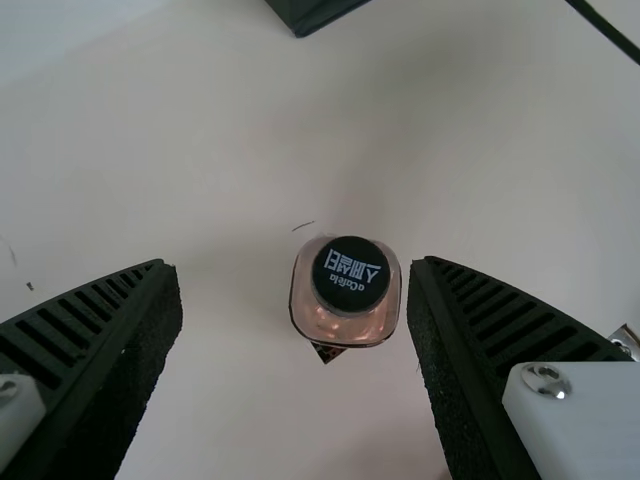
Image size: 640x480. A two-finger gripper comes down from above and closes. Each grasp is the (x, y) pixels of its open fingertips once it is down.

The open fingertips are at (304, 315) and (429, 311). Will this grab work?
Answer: No

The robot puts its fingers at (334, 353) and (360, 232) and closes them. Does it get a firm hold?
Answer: Yes

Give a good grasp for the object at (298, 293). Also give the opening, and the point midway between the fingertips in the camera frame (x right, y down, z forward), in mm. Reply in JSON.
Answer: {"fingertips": [[333, 352], [349, 231]], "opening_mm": 70, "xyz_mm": [12, 32, 224]}

